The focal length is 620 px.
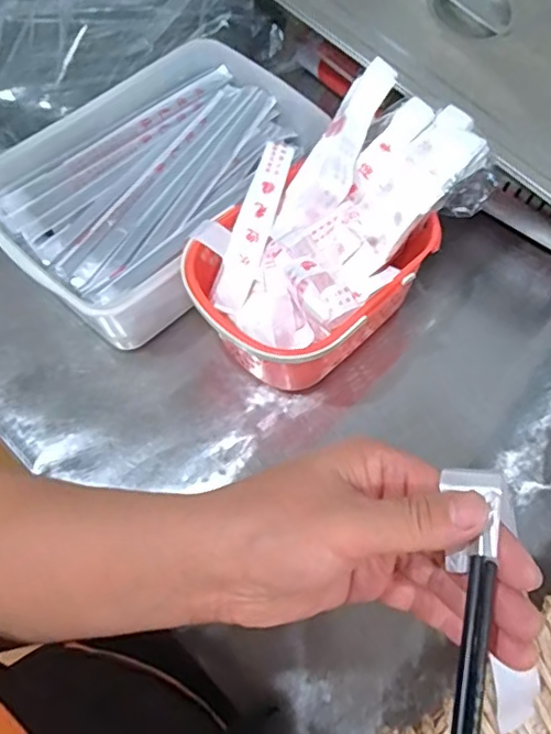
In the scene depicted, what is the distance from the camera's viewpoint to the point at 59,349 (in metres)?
0.634

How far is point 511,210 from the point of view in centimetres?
64.1

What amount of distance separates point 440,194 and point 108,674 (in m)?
0.455

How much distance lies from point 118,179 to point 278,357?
287 millimetres

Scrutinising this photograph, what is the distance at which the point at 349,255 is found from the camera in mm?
566

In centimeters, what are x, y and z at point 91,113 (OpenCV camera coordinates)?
(-19.3, -27.0, 65.2)

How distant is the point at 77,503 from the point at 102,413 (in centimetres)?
32.4

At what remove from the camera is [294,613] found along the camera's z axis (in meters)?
0.267

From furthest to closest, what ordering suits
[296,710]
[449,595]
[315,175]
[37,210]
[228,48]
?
1. [228,48]
2. [37,210]
3. [315,175]
4. [296,710]
5. [449,595]

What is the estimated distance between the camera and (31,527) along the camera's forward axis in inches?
11.25

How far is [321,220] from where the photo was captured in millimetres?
544

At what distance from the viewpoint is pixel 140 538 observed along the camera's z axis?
266 millimetres

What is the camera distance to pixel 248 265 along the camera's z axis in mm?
561

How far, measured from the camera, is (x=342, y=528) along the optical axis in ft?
0.787

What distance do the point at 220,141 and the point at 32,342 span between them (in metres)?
0.285

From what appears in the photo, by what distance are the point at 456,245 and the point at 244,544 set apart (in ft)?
1.725

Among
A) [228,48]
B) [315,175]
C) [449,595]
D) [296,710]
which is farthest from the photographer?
[228,48]

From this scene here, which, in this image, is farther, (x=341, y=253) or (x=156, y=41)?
(x=156, y=41)

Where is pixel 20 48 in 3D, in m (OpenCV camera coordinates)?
(-0.271, -0.341, 0.655)

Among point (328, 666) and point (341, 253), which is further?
point (341, 253)

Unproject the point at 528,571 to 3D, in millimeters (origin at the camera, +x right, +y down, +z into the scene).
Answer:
(99, 79, 241)

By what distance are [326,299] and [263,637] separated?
27.5 centimetres

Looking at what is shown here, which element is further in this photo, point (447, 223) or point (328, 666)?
point (447, 223)
